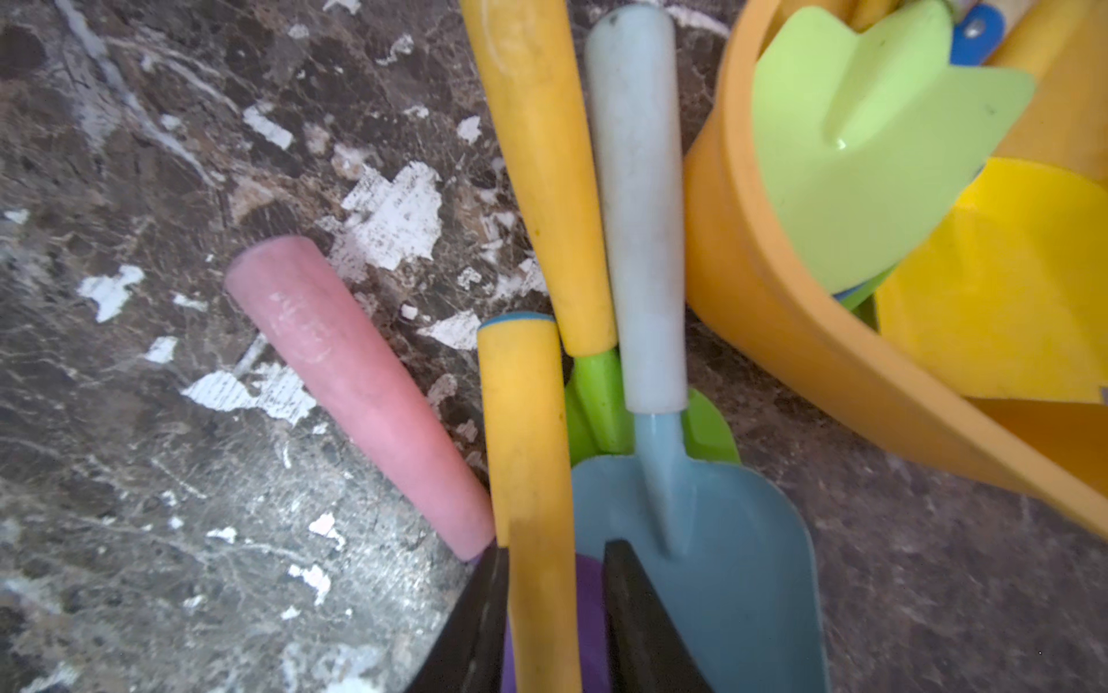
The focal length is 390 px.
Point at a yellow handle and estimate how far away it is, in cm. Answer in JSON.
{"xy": [521, 39], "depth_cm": 9.0}
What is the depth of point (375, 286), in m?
0.13
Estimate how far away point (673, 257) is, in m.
0.11
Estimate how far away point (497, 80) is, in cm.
9.5
